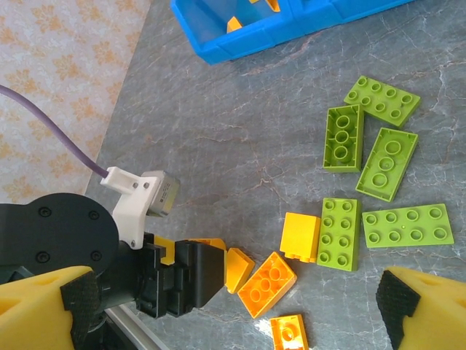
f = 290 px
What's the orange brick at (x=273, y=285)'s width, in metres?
0.035 m or so.
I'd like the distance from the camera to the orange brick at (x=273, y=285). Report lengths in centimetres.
Its depth is about 28.5 cm.
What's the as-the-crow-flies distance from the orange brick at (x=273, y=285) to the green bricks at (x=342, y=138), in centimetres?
Best guess: 16.4 cm.
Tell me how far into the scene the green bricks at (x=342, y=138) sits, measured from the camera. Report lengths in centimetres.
Roughly 28.7 cm.
